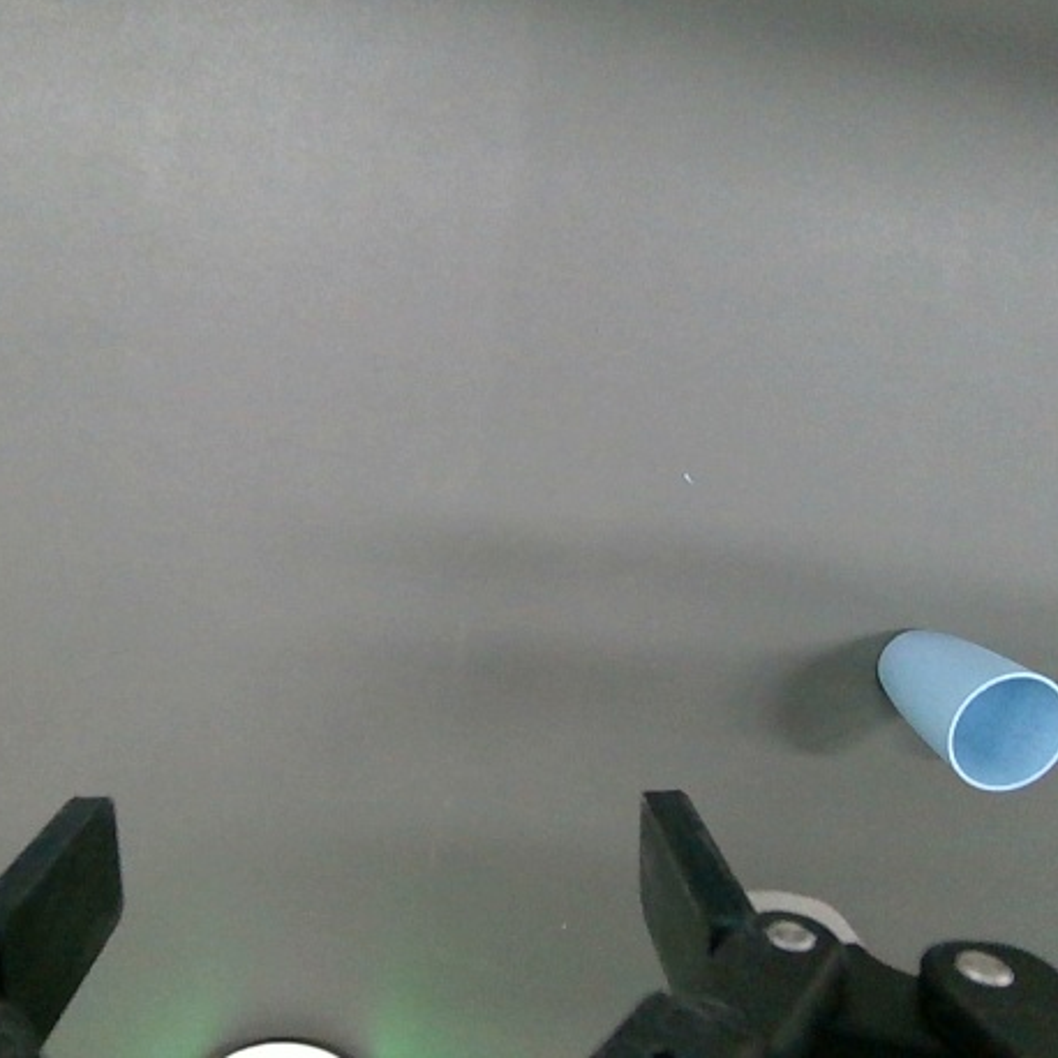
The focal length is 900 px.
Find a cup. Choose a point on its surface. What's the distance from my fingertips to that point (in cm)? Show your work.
Where the fingertips would meet: pixel (383, 852), depth: about 16.4 cm
Cup: pixel (994, 717), depth: about 60.2 cm
Forward = object depth - fingertip depth = 60.2 - 16.4 = 43.8 cm
Right of the fingertips: about 38.7 cm
Down from the fingertips: about 7.6 cm
Distance = sqrt(forward^2 + right^2 + down^2) = sqrt(43.8^2 + 38.7^2 + 7.6^2) = 58.9 cm
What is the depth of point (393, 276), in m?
0.549
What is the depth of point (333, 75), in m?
0.519
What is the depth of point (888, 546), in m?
0.614
